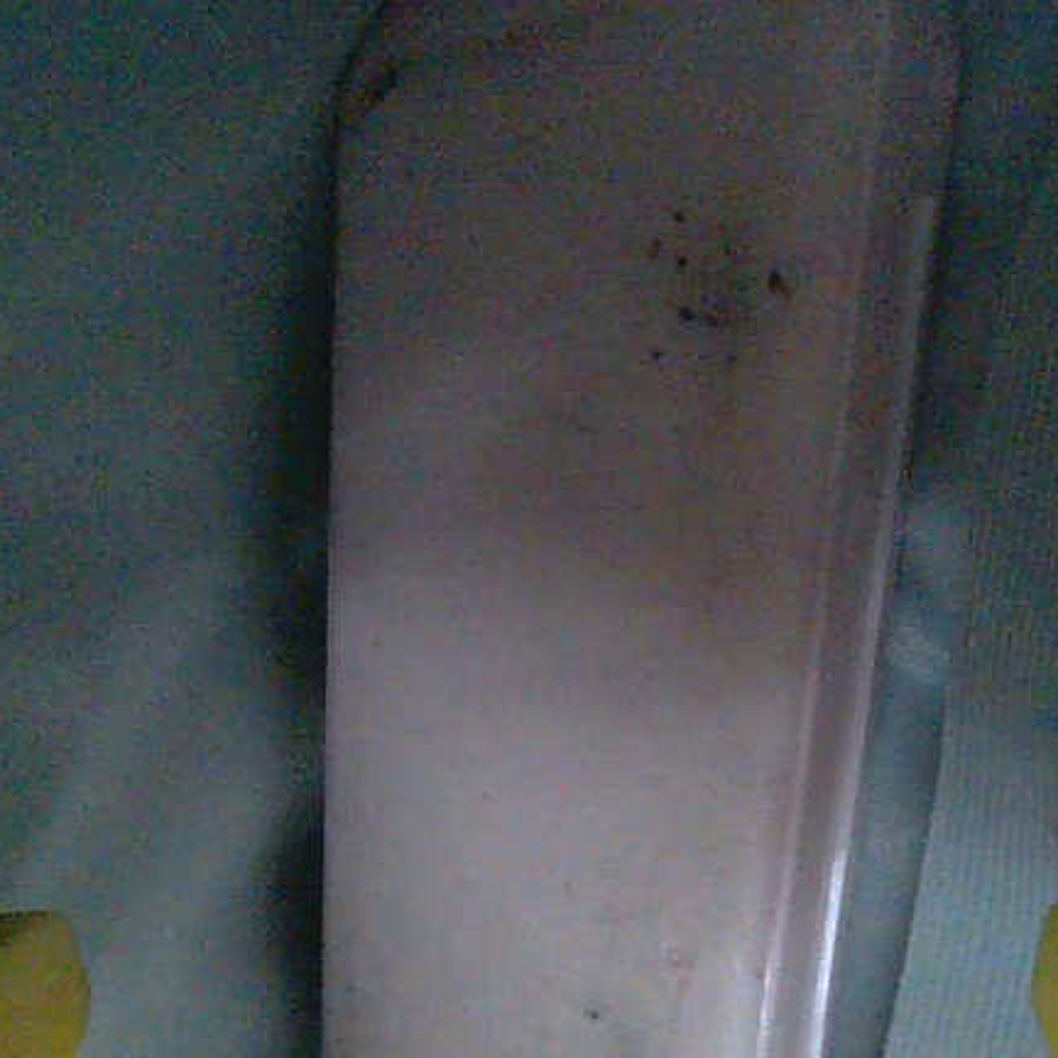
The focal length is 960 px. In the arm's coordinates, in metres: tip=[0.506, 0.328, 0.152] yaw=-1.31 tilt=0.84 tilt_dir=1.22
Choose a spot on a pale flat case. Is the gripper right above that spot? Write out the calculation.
Pale flat case: pixel (591, 613)
Going straight down, the gripper lands at: (560, 951)
Gap right in the image ≈ 0.009 m
Gap up in the image ≈ 0.033 m
Image right, in the arm's axes = (cos(yaw), sin(yaw)) = (cos(-1.31), sin(-1.31)) = (0.258, -0.966)
Image up, in the arm's axes = (-sin(yaw), cos(yaw)) = (0.966, 0.258)
Move = gap right * image right + gap up * image up = 0.009 * (0.258, -0.966) + 0.033 * (0.966, 0.258) = (0.034, 0.000) m
Goal = tip + move = (0.506, 0.328) + (0.034, 0.000) = (0.540, 0.328) m
Distance to move = sqrt(0.034^2 + 0.000^2) = 0.034 m
Lined up (within 0.02 m)? 0.034 >= 0.02, so no
